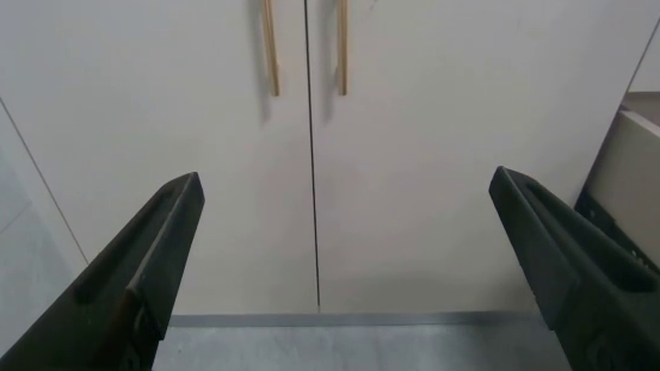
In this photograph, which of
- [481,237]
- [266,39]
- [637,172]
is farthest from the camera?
[481,237]

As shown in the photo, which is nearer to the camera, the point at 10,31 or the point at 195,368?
the point at 10,31

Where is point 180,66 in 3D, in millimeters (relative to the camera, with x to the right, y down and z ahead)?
(-179, -142, 463)

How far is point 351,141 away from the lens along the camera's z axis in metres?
0.53

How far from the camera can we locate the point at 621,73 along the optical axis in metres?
0.48

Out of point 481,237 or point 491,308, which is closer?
point 481,237

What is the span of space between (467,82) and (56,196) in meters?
0.60

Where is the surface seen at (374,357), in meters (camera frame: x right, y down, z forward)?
(0.088, 0.346, 0.773)

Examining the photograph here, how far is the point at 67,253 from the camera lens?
0.63 metres

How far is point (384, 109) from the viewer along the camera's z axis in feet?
1.64

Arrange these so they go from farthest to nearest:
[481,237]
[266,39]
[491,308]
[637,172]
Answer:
1. [491,308]
2. [481,237]
3. [637,172]
4. [266,39]

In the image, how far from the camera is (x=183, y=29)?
1.443ft

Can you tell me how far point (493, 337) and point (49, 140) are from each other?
86.5 cm

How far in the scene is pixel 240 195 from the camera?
22.50 inches

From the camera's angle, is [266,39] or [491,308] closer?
[266,39]

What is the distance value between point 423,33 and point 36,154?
53.5cm

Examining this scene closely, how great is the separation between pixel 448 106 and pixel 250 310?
1.648 ft

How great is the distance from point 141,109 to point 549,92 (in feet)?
1.68

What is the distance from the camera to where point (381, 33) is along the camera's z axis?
447 mm

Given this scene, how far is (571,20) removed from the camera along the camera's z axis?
445 millimetres

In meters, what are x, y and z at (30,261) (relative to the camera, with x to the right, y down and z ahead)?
(-0.454, 0.116, 0.567)

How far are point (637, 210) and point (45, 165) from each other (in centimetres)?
80.0

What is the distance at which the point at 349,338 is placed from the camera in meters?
0.80
